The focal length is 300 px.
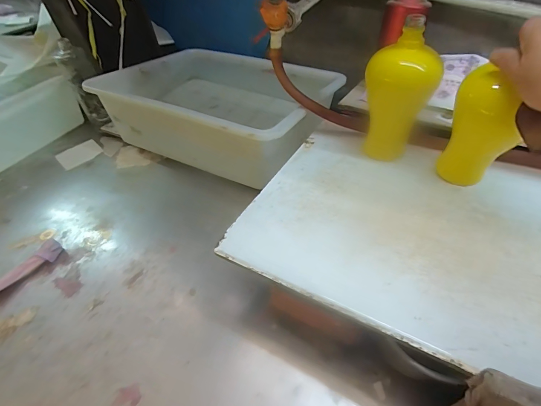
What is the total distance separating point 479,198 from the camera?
0.433 m

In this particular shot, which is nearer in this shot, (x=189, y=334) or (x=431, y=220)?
(x=431, y=220)

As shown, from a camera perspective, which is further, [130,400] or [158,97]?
[158,97]

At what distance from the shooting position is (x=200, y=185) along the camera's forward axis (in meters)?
0.694

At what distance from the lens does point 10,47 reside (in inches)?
32.95

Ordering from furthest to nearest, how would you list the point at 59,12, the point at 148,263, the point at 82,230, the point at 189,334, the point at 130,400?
the point at 59,12, the point at 82,230, the point at 148,263, the point at 189,334, the point at 130,400

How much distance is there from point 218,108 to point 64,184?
1.321ft

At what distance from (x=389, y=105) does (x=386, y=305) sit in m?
0.296

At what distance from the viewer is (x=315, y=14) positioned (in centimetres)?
71.6

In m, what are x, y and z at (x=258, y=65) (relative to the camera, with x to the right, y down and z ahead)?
(-0.031, -0.367, 0.808)

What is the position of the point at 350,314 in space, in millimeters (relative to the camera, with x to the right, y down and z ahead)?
(87, 120, 325)

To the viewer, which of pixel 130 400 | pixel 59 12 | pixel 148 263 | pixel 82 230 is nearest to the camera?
pixel 130 400

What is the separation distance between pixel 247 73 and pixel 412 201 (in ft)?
1.895

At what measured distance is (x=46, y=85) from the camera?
0.731 m

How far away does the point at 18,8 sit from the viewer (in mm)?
1138

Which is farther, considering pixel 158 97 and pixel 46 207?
pixel 158 97

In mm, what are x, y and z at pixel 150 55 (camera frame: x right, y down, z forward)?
(-324, -400, 832)

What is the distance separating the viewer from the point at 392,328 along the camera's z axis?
1.020ft

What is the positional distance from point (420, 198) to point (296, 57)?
0.545m

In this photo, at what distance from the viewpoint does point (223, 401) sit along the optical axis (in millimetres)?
394

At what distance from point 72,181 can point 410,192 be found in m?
0.735

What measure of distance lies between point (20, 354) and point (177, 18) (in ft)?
3.070

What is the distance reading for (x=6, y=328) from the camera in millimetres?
473
